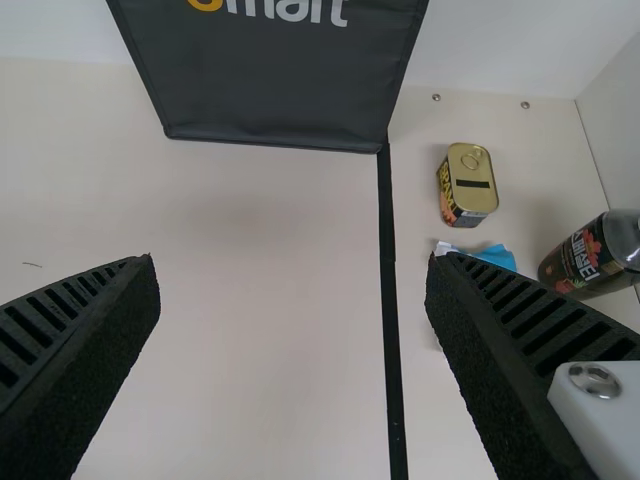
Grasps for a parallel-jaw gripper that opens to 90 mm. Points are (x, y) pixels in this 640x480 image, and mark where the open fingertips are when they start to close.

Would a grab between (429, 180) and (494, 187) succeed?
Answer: Yes

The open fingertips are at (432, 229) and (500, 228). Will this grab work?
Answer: No

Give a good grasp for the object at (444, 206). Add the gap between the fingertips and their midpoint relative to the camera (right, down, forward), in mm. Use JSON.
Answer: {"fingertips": [[435, 199], [491, 224]], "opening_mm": 75, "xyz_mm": [178, -35, 491]}

